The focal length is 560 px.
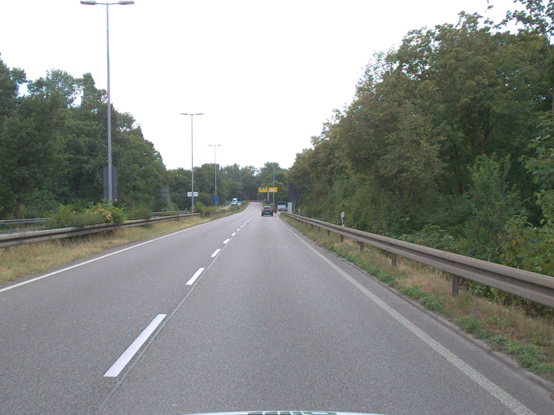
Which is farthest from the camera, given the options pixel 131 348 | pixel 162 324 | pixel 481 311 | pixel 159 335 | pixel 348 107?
pixel 348 107

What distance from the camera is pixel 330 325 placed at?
24.1ft

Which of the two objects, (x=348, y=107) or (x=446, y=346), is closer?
(x=446, y=346)

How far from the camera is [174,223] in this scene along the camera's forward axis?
38638 millimetres

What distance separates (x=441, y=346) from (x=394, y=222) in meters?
20.7

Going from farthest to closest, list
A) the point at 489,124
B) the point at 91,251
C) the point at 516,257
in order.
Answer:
the point at 489,124 → the point at 91,251 → the point at 516,257

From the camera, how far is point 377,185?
28.7m

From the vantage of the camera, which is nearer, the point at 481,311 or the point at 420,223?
the point at 481,311

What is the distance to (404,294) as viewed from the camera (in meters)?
9.79

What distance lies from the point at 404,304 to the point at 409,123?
19947 millimetres

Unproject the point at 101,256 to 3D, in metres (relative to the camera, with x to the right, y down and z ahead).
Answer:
(-5.21, 1.40, 16.47)

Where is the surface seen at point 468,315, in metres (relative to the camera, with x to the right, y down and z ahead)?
(2.51, 1.35, 7.39)

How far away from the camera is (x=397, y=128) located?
27.9 metres

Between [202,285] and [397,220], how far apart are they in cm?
1844

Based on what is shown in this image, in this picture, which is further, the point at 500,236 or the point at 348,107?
the point at 348,107

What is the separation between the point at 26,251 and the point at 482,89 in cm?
2180

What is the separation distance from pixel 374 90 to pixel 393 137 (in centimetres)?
404

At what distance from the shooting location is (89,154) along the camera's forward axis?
3110 inches

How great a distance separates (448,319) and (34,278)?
840cm

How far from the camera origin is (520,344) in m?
5.92

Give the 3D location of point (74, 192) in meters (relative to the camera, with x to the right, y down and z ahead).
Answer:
(-27.57, -1.98, 75.38)

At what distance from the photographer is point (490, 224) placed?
15419 mm

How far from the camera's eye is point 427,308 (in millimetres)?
8436
